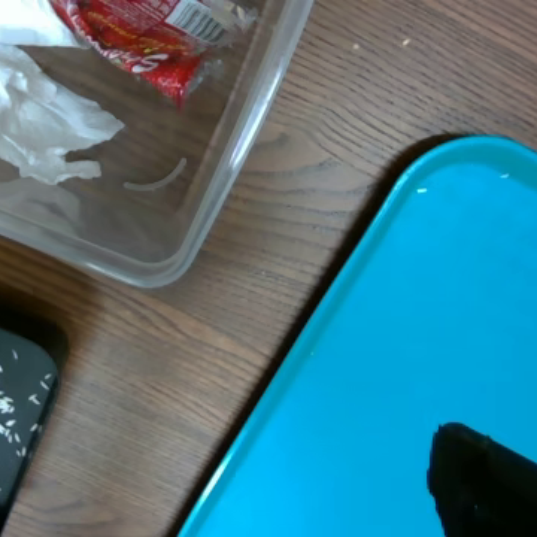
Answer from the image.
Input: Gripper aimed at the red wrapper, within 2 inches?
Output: No
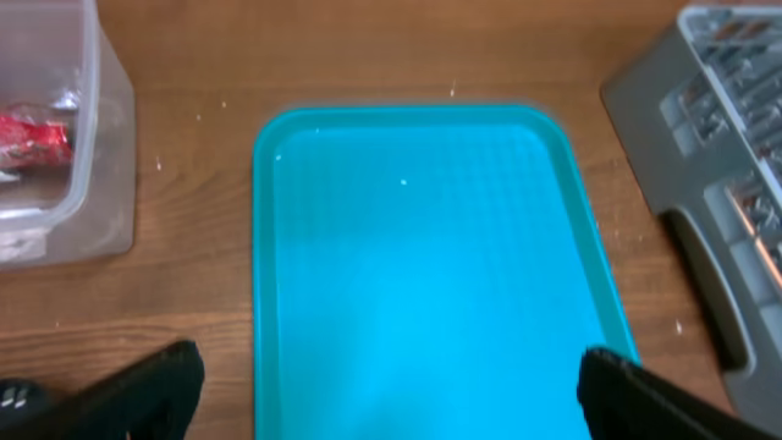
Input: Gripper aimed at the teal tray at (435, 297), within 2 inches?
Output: No
